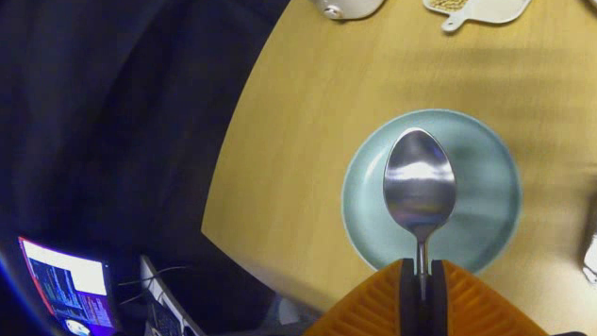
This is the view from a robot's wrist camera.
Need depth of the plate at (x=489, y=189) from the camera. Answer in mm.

254 mm

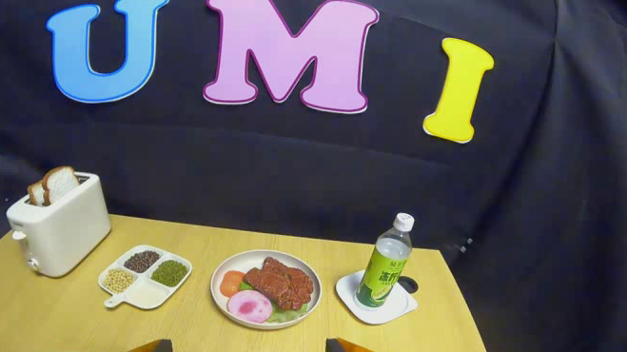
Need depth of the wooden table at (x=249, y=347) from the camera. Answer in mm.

392 mm

